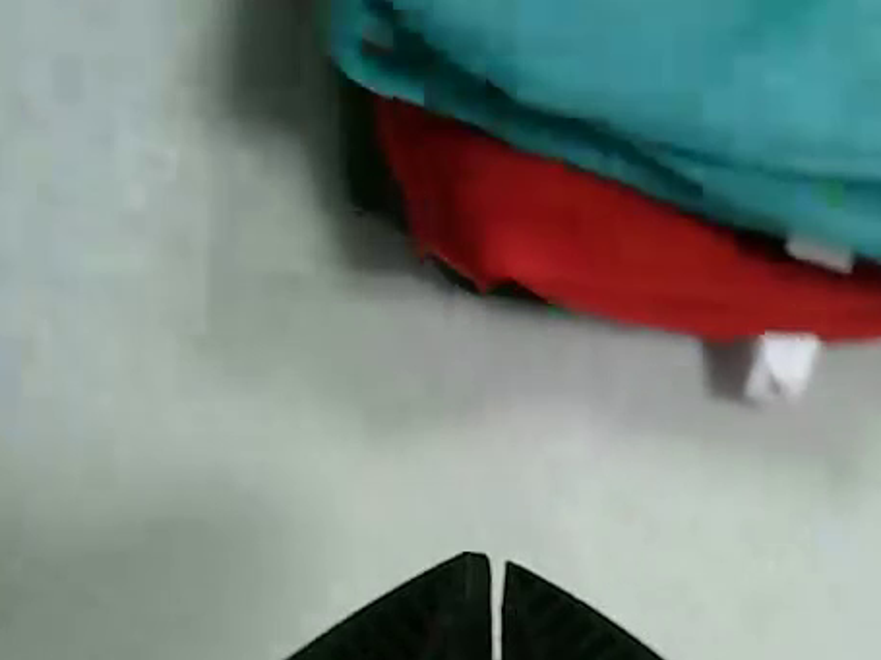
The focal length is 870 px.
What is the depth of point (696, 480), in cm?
20.4
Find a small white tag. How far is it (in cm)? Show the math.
Pixel: (781, 366)
Opposite edges: (775, 400), (789, 334)
Size in the image = √((789 - 775)² + (400 - 334)²) = 67 px
Physical size ≈ 1.6 cm
Depth = focal length · physical size / size in the image = 870 · 1.6 / 67 = 20.8 cm
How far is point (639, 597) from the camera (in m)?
0.195
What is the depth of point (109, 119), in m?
0.190
